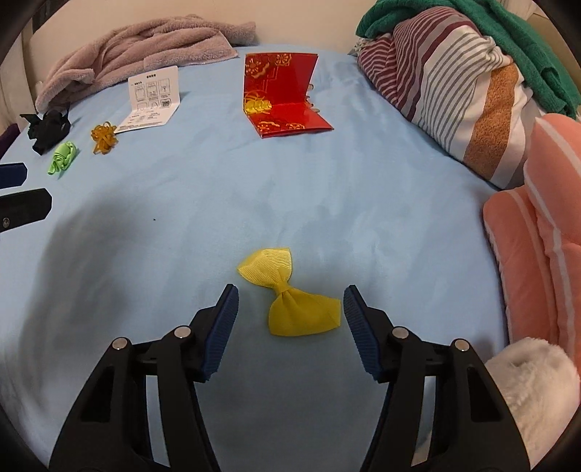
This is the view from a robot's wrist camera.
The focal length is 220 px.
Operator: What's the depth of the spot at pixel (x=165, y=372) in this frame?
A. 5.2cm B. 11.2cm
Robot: A
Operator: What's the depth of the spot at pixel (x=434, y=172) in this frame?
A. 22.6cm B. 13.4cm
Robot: A
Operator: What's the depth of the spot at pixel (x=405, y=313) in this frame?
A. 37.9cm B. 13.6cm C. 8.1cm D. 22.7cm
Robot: B
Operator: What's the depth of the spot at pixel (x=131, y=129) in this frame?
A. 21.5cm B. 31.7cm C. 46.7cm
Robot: A
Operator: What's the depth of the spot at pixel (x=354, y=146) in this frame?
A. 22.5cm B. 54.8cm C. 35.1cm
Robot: A
